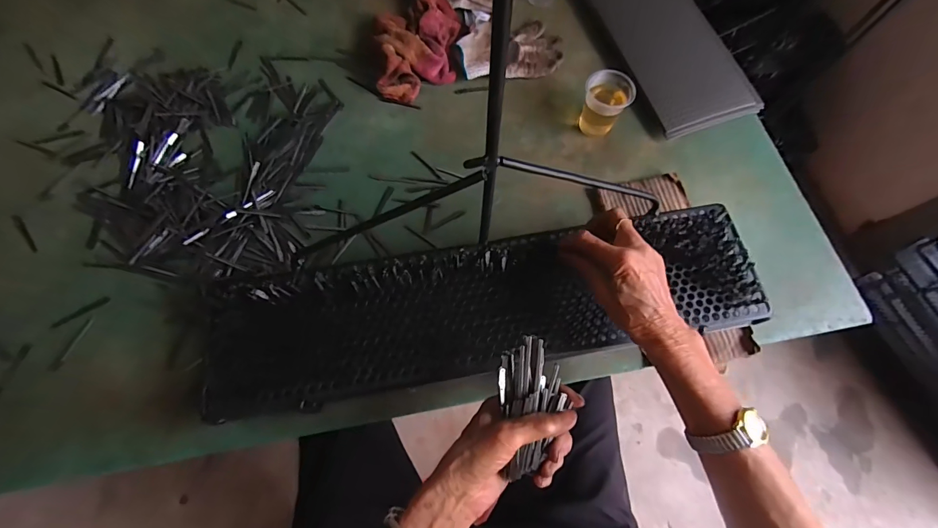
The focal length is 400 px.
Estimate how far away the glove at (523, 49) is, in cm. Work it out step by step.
Edges: (455, 44), (560, 41)
Physical size ≈ 17.0 cm
Size in pixels = √((560 − 455)² + (44 − 41)²) = 105 px
Distance from the camera = focal length × physical size ÷ size in pixels = 400 × 17.0 ÷ 105 = 64.8 cm
